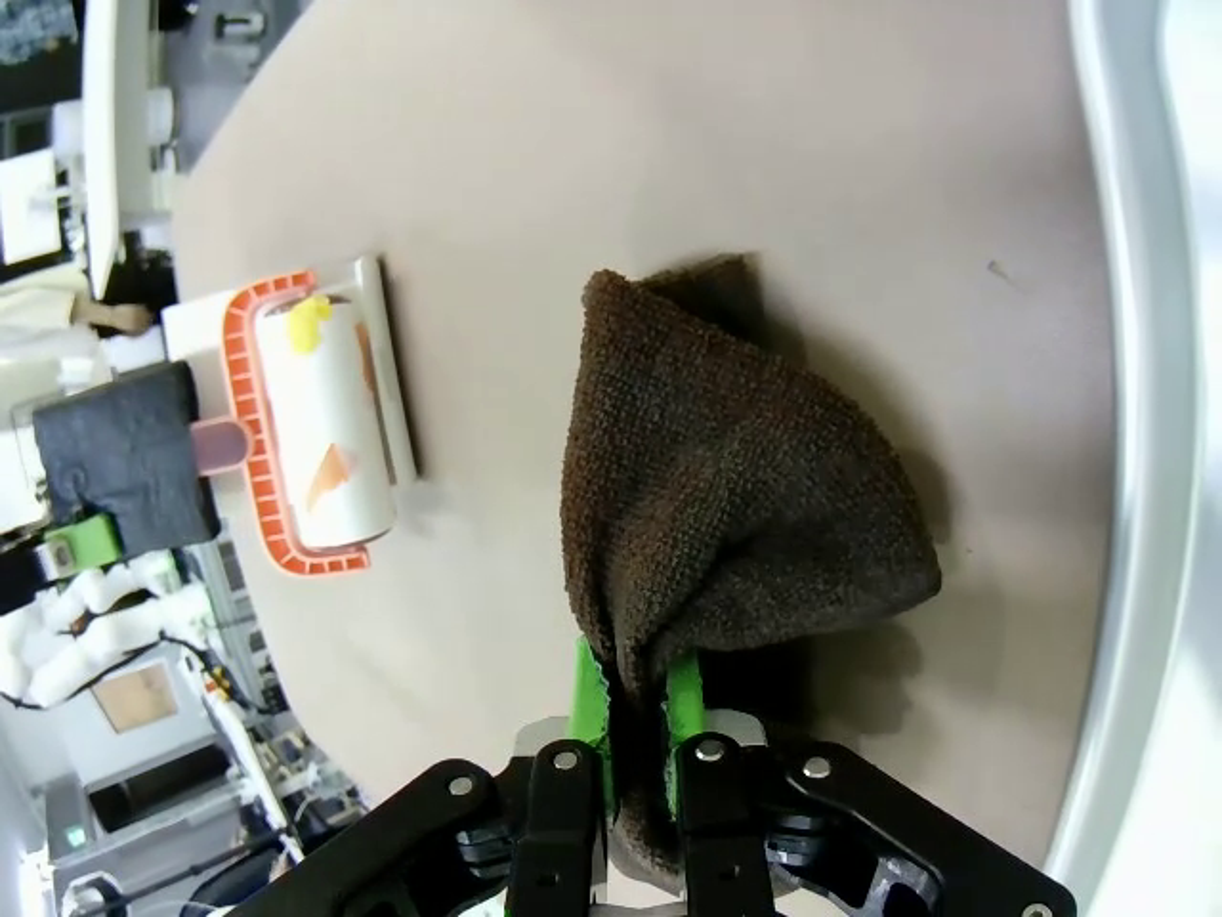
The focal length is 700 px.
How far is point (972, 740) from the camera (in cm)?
15.5
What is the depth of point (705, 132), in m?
0.165
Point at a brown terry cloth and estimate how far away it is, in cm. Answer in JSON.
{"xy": [739, 514], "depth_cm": 12.5}
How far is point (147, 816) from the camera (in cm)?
435.7
